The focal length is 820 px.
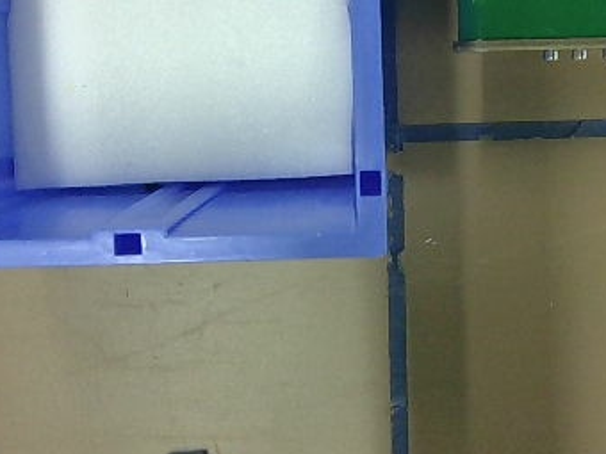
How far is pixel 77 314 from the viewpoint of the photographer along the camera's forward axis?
1.595 feet

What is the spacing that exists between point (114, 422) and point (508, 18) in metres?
0.32

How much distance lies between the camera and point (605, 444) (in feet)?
1.56

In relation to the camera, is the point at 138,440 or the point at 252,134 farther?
the point at 138,440

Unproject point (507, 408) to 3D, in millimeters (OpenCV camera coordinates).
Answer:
(118, 105, 475)

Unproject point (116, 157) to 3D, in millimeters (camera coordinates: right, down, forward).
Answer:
(-95, -36, 438)

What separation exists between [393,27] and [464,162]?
84 mm

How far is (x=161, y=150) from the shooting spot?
0.44m

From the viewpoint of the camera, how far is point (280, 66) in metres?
0.42

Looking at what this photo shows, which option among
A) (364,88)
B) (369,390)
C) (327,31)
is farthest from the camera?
(369,390)

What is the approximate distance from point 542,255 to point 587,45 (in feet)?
0.43

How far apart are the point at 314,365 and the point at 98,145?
0.17 m

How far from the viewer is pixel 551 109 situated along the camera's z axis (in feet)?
1.44

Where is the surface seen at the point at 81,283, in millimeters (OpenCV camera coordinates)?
(-123, 31, 482)

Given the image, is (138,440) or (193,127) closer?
(193,127)

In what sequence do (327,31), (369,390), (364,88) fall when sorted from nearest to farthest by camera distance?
(364,88)
(327,31)
(369,390)

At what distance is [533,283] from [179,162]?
0.677ft

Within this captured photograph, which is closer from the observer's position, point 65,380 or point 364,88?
point 364,88

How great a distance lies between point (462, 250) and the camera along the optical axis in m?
0.46

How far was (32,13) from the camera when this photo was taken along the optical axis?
0.43 metres

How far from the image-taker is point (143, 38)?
425 millimetres

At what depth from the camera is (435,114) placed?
1.463 feet

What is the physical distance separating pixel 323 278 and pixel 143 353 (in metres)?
0.11
